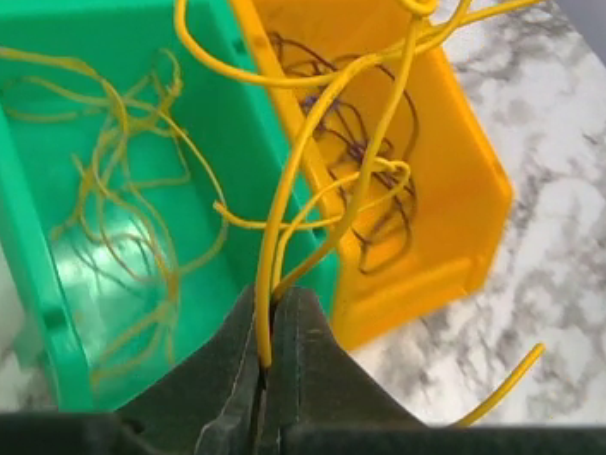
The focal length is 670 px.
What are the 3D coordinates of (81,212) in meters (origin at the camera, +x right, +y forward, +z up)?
(-0.103, 0.314, 0.007)

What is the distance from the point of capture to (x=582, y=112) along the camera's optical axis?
1.781ft

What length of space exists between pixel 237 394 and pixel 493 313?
1.194 feet

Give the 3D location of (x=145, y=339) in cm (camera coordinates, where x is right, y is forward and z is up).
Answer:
(-7.3, 31.1, -5.1)

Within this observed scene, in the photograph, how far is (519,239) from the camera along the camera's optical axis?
18.02 inches

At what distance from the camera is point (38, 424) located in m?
0.033

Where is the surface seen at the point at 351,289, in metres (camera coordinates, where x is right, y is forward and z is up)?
(0.022, 0.308, -0.028)

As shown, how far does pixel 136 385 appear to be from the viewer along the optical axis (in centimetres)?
30.2

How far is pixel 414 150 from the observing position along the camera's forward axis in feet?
1.236

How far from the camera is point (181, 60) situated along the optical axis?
312mm

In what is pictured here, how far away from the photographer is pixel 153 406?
8.1 centimetres

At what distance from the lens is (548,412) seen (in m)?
0.419

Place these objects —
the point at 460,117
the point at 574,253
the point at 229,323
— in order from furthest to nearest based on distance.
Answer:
1. the point at 574,253
2. the point at 460,117
3. the point at 229,323

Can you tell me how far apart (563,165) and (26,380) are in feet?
1.320

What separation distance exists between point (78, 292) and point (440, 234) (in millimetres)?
195

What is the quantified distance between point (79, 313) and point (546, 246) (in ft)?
1.046

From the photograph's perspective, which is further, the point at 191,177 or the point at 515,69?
the point at 515,69

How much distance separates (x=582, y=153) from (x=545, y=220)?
0.085m

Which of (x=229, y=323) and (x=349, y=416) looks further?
(x=229, y=323)

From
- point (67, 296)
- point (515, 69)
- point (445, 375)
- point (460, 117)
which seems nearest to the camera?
point (67, 296)

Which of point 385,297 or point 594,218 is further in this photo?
point 594,218

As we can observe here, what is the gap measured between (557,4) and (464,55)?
0.155m

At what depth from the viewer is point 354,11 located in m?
0.356
